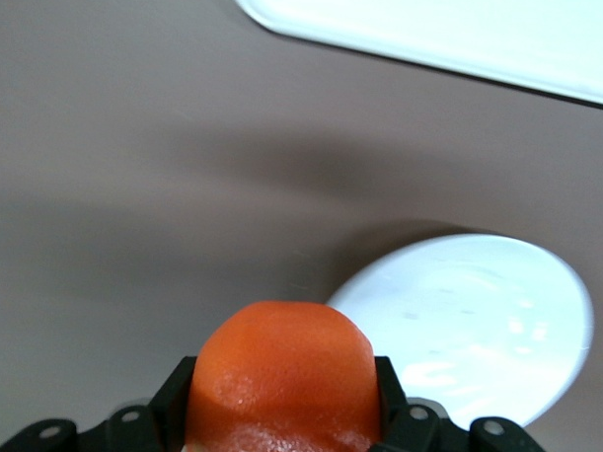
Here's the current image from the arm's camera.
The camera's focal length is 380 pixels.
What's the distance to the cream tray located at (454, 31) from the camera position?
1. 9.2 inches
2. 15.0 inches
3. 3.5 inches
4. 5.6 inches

1

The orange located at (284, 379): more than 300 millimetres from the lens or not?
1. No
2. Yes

1

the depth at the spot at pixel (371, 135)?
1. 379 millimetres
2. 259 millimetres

2

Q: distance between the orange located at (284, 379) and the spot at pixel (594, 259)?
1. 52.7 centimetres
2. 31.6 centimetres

2

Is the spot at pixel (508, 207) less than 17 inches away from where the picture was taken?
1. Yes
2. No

1

